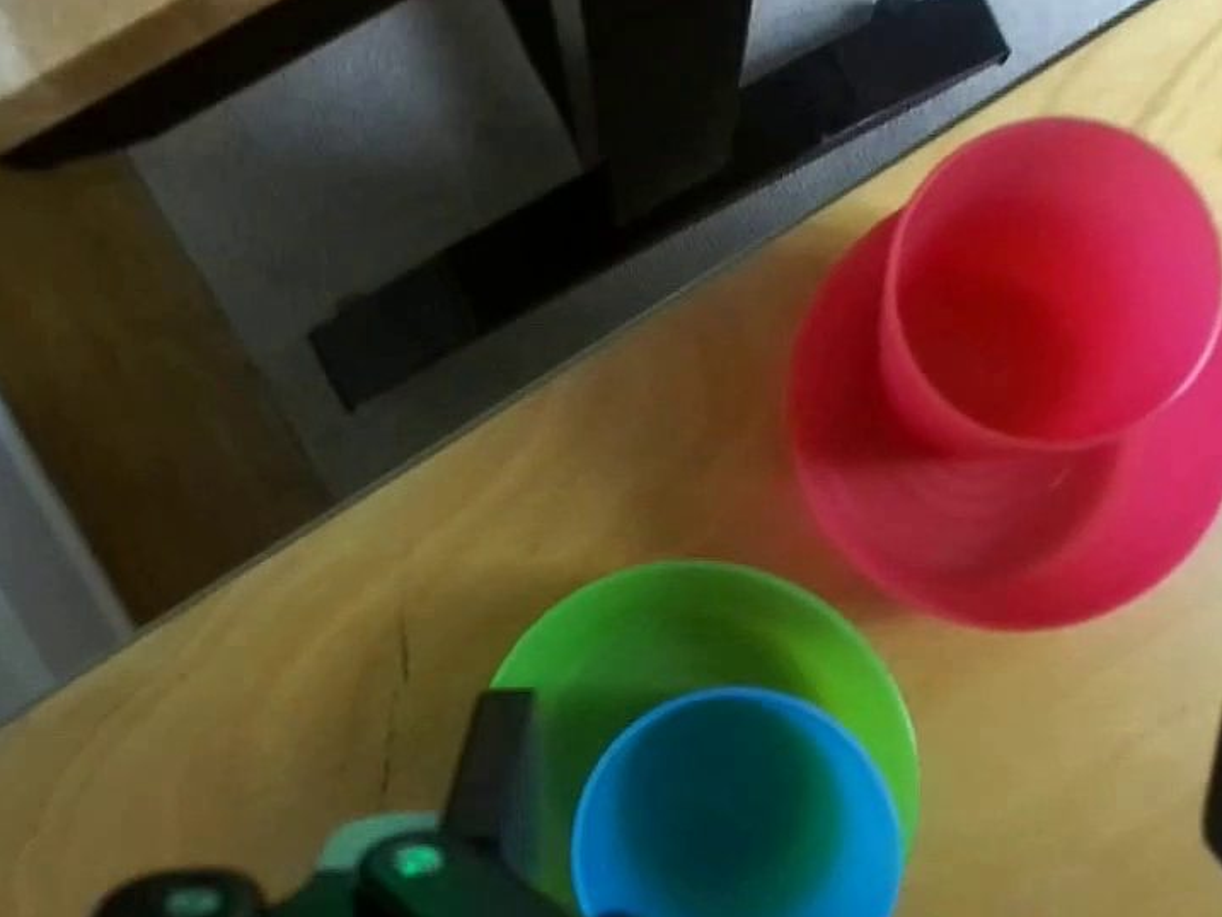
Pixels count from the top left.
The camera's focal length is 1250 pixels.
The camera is 38 centimetres above the table.
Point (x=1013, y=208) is 3 centimetres above the table.
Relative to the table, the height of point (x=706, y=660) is 3 centimetres.
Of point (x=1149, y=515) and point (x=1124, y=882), point (x=1124, y=882) is lower.
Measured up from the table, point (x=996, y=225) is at 2 centimetres.
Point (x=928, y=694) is 0 centimetres above the table.
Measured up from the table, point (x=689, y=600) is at 4 centimetres.
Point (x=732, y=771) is 2 centimetres above the table.
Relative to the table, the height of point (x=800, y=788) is 2 centimetres.
